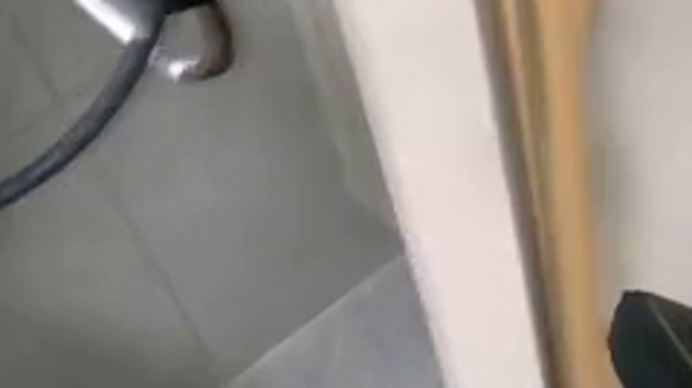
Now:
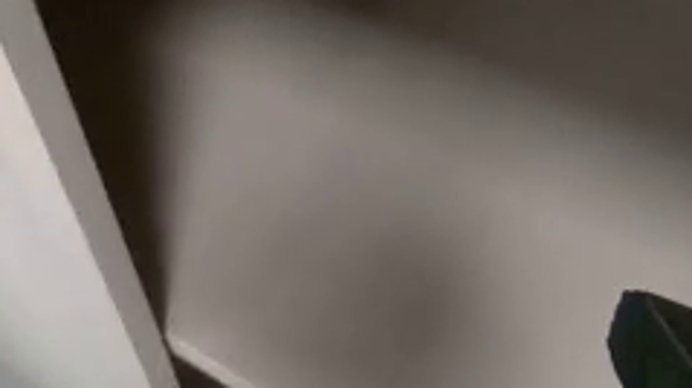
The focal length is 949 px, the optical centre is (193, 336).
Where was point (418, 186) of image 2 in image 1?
out of view
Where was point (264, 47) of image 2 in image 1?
out of view
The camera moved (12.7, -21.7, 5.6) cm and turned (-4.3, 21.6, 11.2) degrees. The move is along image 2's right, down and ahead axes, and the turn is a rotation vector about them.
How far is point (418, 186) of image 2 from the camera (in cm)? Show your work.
In image 1: out of view, so can't triangulate
Estimated depth ≈ 47.1 cm
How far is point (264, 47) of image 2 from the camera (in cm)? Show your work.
In image 1: out of view, so can't triangulate
Estimated depth ≈ 53.1 cm
